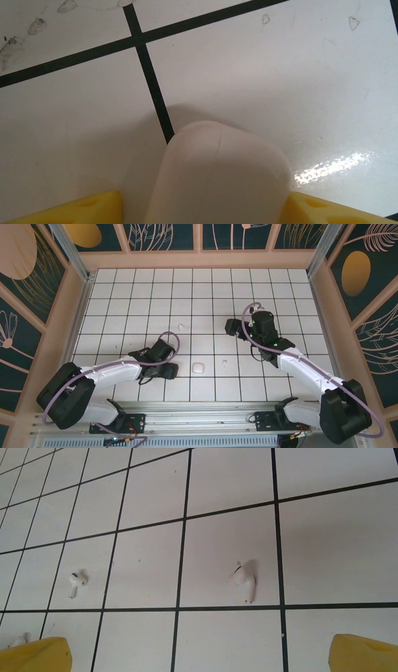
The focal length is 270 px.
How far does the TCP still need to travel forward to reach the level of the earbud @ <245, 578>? 13.6 centimetres
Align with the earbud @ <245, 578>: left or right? Right
